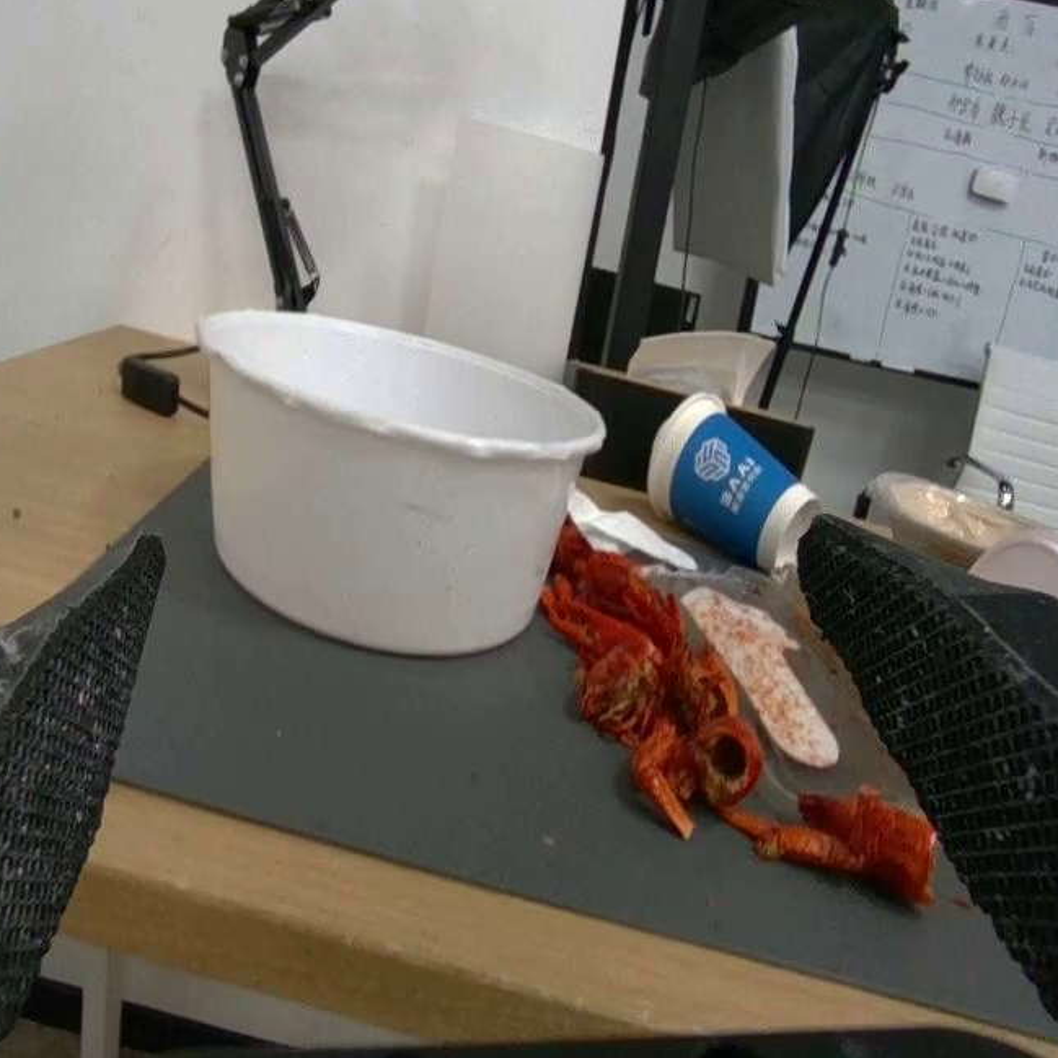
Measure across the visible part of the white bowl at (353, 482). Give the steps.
True size ≈ 16.8 cm
Opposite edges: (211, 447), (554, 532)
Size in the image = √((554 − 211)² + (532 − 447)²) = 353 px
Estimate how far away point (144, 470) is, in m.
0.50
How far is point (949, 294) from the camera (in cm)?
240.3
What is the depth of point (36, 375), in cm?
62.3
